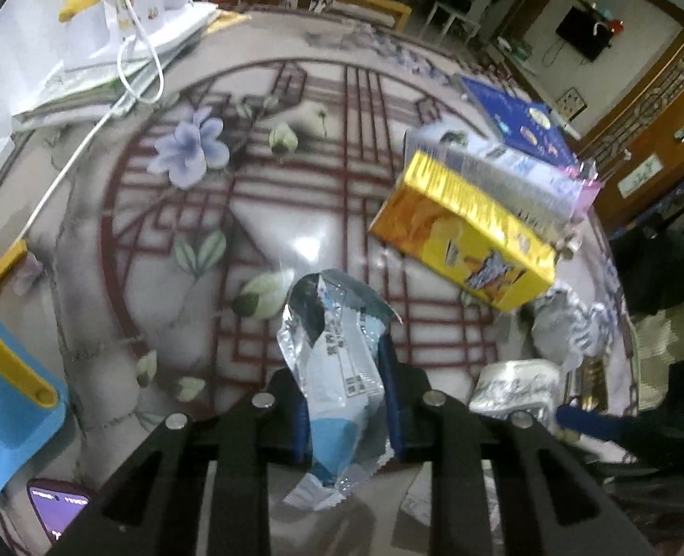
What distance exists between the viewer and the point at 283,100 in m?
0.247

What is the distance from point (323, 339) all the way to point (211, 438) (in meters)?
0.049

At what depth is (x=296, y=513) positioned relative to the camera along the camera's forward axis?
0.127 metres

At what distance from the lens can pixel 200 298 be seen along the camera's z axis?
16.1 centimetres

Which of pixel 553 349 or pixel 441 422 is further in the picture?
pixel 553 349

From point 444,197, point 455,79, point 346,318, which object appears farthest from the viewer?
point 455,79

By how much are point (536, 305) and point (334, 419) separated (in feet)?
0.664

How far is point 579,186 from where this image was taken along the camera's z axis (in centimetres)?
16.1

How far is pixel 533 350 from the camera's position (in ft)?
0.700

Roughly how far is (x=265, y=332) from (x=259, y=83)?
256 millimetres

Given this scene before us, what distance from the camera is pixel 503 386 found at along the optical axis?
0.167m

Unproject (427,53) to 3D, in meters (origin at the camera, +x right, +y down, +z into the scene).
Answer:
(0.159, -0.426, 0.414)

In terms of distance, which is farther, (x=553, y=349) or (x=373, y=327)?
(x=553, y=349)

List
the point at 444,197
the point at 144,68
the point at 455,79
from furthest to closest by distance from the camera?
the point at 455,79, the point at 144,68, the point at 444,197

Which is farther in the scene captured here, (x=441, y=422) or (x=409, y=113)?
(x=409, y=113)

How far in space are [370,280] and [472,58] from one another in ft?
13.200

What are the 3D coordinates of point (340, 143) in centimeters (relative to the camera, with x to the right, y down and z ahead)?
(-0.2, -12.0, 24.1)

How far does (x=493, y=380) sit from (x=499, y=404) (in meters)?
0.018

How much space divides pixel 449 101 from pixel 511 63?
3244 millimetres

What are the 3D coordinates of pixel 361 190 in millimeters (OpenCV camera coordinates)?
(15, -70, 225)

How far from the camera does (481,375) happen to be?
0.183 meters

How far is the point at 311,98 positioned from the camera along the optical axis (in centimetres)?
25.8

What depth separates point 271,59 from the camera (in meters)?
0.276
